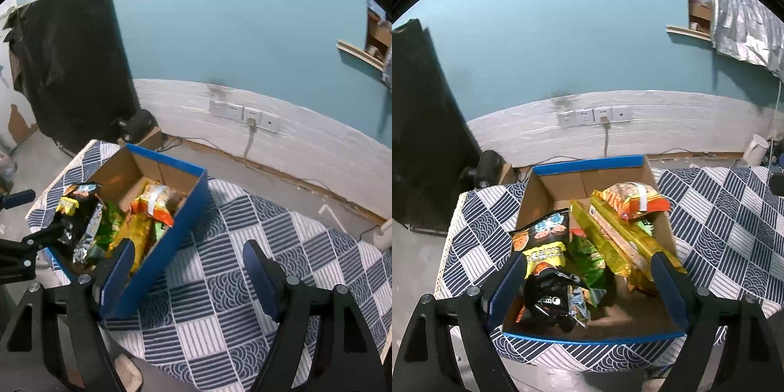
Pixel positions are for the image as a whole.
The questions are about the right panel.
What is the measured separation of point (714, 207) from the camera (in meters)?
0.371

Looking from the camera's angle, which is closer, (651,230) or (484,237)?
(651,230)

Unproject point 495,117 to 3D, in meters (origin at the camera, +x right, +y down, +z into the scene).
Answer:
(-0.471, -0.405, 0.803)

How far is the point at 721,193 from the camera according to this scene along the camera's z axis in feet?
1.281

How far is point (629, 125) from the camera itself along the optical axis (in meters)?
0.868

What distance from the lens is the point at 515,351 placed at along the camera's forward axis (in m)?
0.223

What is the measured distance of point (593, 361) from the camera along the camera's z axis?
21.0cm

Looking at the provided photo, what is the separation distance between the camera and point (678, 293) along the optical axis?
7.0 centimetres

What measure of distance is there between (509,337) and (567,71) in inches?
34.95

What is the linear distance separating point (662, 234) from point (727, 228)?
0.730 ft

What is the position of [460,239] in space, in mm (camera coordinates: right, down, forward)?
(-334, 113, 394)

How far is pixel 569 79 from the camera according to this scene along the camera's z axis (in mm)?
684

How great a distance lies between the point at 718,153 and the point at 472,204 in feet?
4.303

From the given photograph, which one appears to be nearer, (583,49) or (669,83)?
(583,49)

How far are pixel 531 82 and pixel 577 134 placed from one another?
1.167 ft

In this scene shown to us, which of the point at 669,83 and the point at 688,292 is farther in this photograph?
the point at 669,83

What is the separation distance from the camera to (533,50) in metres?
0.561
